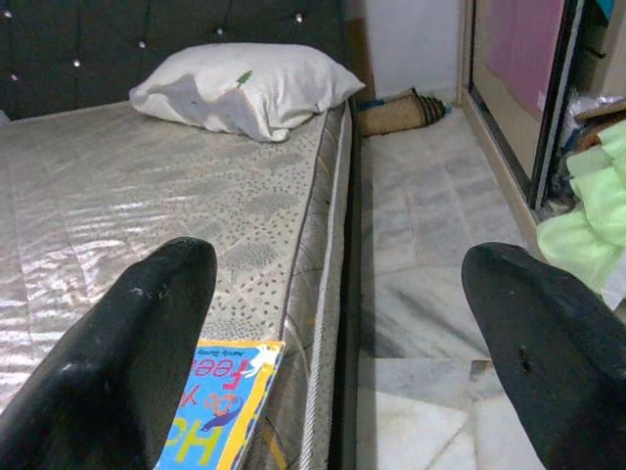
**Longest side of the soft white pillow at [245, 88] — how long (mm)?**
Roughly 676 millimeters at its longest.

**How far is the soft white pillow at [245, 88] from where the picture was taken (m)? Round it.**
The soft white pillow at [245, 88] sits about 0.93 meters away.

